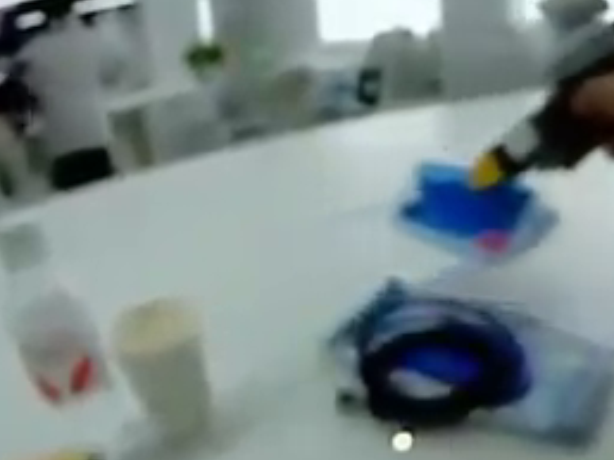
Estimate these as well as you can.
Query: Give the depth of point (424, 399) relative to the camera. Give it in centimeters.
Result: That's 31.2 centimeters.
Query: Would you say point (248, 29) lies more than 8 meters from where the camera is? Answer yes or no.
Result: no
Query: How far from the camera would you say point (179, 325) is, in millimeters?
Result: The depth is 335 millimeters.
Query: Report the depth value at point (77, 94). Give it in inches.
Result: About 97.3 inches.
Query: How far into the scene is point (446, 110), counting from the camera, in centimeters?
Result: Somewhere near 140.4 centimeters.
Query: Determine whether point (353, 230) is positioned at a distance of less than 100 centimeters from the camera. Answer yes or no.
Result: yes
